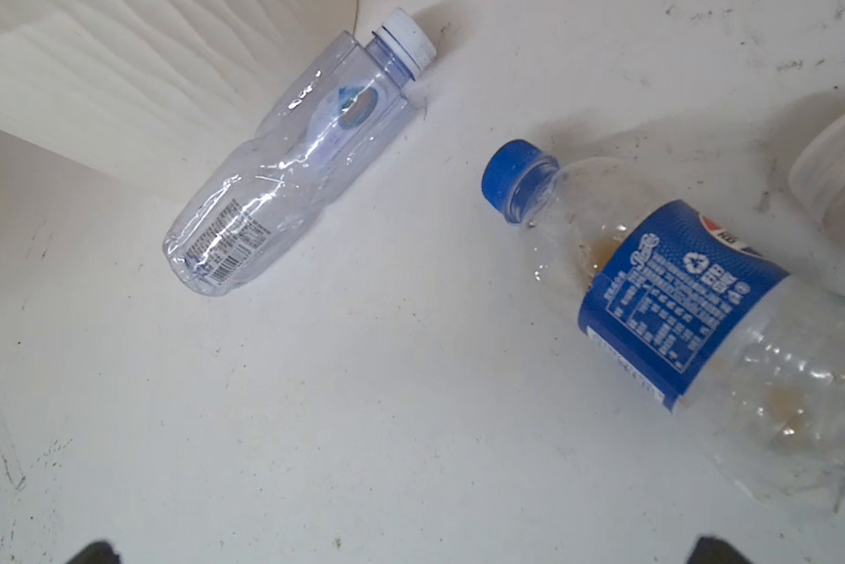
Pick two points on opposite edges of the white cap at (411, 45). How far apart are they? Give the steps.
Physical size ~ 3.2 cm
Opposite edges: (387, 17), (429, 66)
Size in the image = sqrt((429 - 387)**2 + (66 - 17)**2) = 65 px
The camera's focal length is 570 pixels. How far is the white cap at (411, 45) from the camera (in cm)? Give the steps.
Depth = focal length * physical size / size in the image = 570 * 3.2 / 65 = 28.1 cm
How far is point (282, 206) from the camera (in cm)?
31.1
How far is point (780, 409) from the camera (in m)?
0.160
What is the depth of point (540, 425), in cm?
24.5
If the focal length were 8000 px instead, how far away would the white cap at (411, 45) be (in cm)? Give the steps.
Depth = focal length * physical size / size in the image = 8000 * 3.2 / 65 = 393.8 cm
